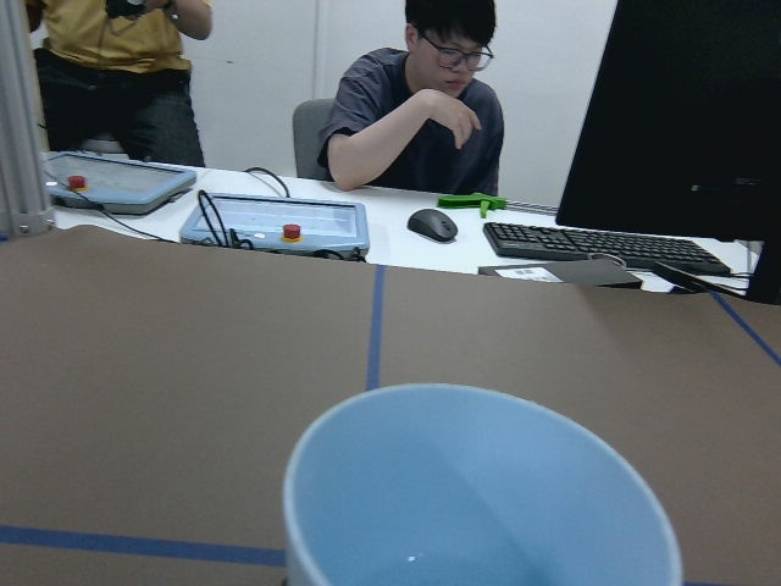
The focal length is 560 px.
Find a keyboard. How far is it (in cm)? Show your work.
Pixel: (510, 238)
Edges: (487, 237), (718, 259)
Apparent size = sqrt((718 - 487)^2 + (259 - 237)^2) = 232 px
Actual size: about 43.4 cm
Distance from the camera = focal length * actual size / apparent size = 560 * 43.4 / 232 = 104.8 cm
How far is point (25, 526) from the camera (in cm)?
29.6
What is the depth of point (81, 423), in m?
0.37
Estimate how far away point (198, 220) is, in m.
0.91
